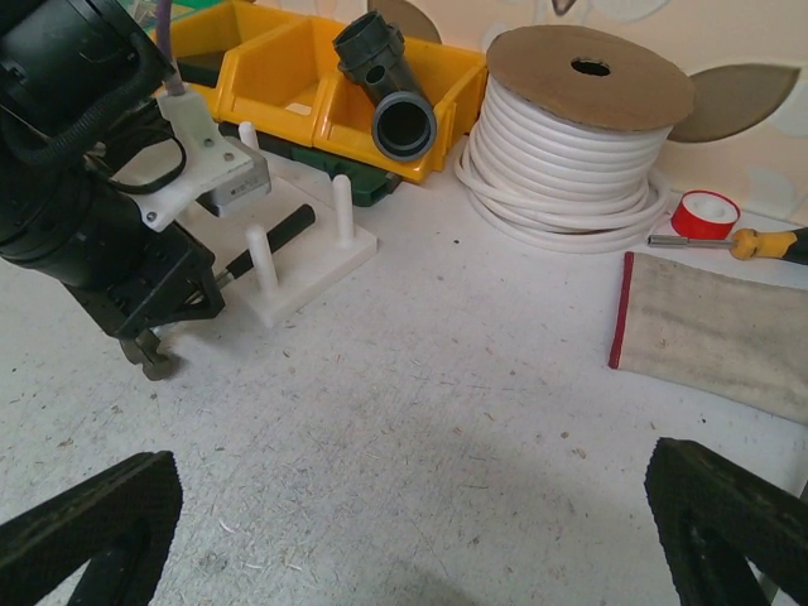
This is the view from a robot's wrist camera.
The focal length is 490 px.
Ignoring sideways offset, the cloth at x=722, y=335 is ahead of the fingertips along the gripper's axis by 23.0 cm.
In the gripper's forward direction, the gap from the tips to the screwdriver at x=748, y=245 measures 32.3 cm.
To reach the screwdriver at x=748, y=245, the hand has to go right.
For alignment with the cloth at x=722, y=335, the direction of travel is right.
